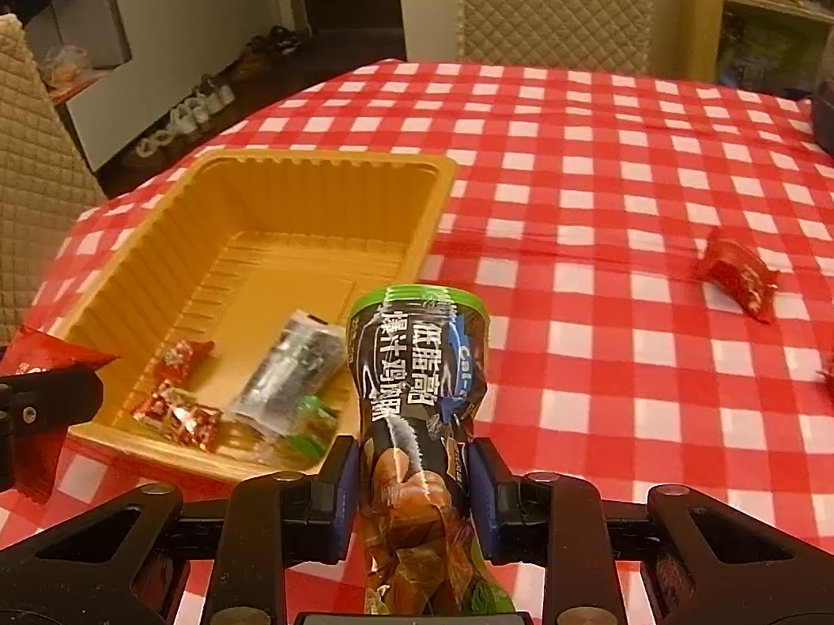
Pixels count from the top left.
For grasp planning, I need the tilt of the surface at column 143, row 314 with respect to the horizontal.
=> approx. 76 deg
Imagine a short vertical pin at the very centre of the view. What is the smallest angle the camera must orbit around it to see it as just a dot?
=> approx. 46 deg
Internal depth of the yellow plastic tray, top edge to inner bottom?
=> approx. 6.4cm
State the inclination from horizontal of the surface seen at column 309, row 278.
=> approx. 1 deg
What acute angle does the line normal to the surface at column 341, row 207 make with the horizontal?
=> approx. 14 deg
